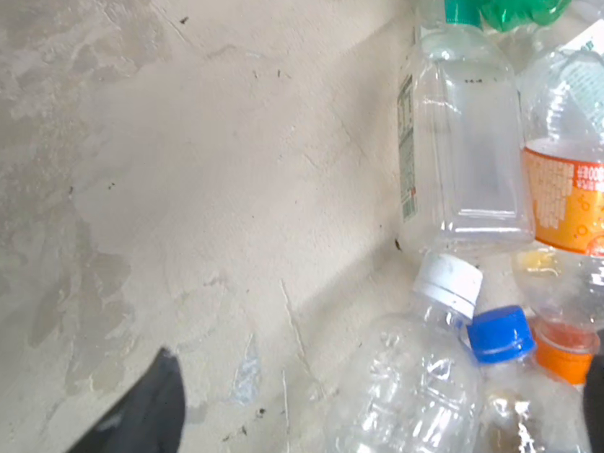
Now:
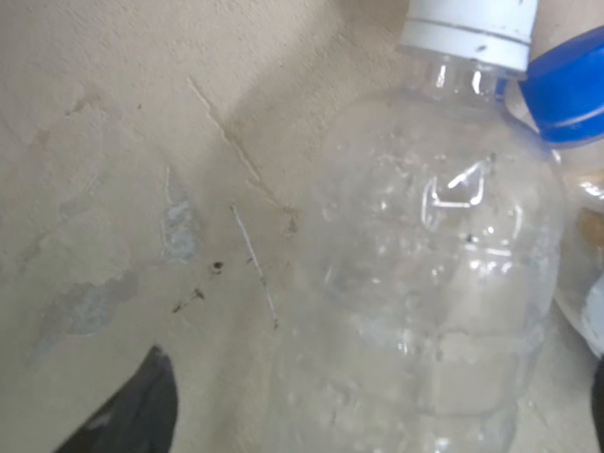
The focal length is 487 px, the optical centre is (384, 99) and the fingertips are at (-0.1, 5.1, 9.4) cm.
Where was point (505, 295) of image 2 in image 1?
[452, 434]
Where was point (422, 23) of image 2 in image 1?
[426, 282]
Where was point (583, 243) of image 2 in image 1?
[490, 445]
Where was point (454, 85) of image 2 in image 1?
[437, 318]
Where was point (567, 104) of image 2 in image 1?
[490, 341]
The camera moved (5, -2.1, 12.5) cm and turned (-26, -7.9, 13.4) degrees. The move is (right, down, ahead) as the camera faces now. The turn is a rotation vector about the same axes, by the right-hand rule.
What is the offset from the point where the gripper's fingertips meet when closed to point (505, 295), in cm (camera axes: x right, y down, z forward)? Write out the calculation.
Same point in image 1: (452, 434)
Lens distortion: small, but non-square pixels can throw off triangulation
Depth by eye ≈ 10.3 cm
Right of the camera ≈ 2.6 cm
Down from the camera ≈ 3.9 cm
From the fingertips = (right, down, depth) − fingertips = (2.6, 3.9, 10.3) − (-0.1, 5.1, 9.4) = (2.7, -1.2, 0.9) cm
Between the fingers? maybe
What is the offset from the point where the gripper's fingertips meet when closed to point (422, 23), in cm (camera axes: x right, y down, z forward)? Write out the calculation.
Same point in image 1: (426, 282)
Lens distortion: small
Corrected for the turn = (426, 282) rotated by (26, 7.9, -13.4) degrees = (506, 34)
Parallax in x = 506 − 422 = 84 px
Pixels from centre = 506 − 384 = 122 px
Depth = (focal length × move right − pixels from centre × move ahead) / parallax = (487 × 5 − 122 × 12.5) / 84 = (2435 − 1525) / 84 = 910 / 84 = 10.8 cm
Right of the camera = (x − centre x) × depth / focal length = (422 − 384) × 10.8 / 487 = 0.8 cm
Down from the camera = (y − centre y) × depth / focal length = (23 − 99) × 10.8 / 487 = -1.7 cm
From the fingertips = (right, down, depth) − fingertips = (0.8, -1.7, 10.8) − (-0.1, 5.1, 9.4) = (0.9, -6.8, 1.4) cm
Between the fingers? no
